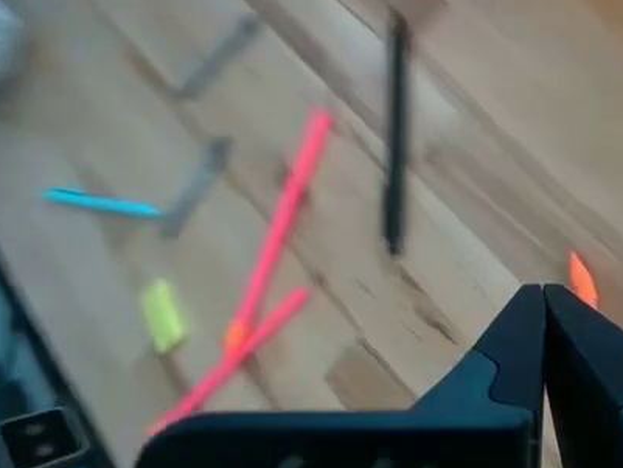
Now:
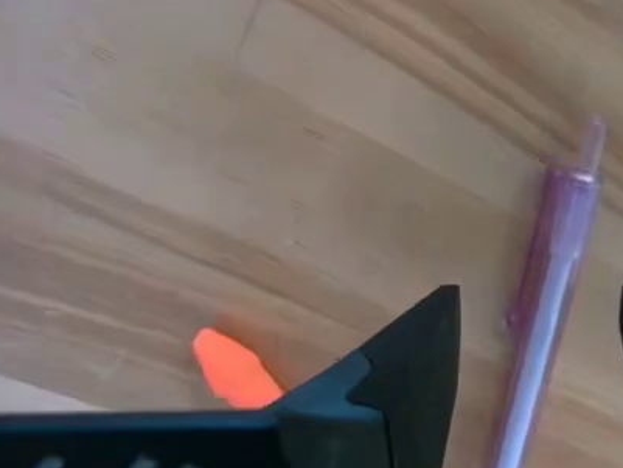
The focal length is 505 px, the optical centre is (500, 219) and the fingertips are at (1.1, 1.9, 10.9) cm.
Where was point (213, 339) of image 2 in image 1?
[574, 259]
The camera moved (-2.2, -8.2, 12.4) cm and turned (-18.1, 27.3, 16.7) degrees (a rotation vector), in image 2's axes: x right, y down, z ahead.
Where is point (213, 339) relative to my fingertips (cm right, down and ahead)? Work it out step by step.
In image 1: (574, 259)
Lens distortion: small
Without the rotation = (574, 259) rotated by (18.1, -27.3, -16.7) degrees = (311, 107)
Shift in y = 107 - 339 = -232 px
Pixels from centre = 107 - 219 = -112 px
Depth = (focal length · move down - pixels from centre · move ahead) / shift = (505 · (-8.2) - (-112) · 12.4) / (-232) = (-4141 - (-1388.8)) / (-232) = -2752.2 / (-232) = 11.9 cm
Right of the camera = (x - centre x) · depth / focal length = (213 - 500) · 11.9 / 505 = -6.8 cm
Down from the camera = (y - centre y) · depth / focal length = (339 - 219) · 11.9 / 505 = 2.8 cm
Offset = (right, down, depth) - fingertips = (-6.8, 2.8, 11.9) - (1.1, 1.9, 10.9) = (-7.9, 0.9, 1.0) cm
Between the fingers? no
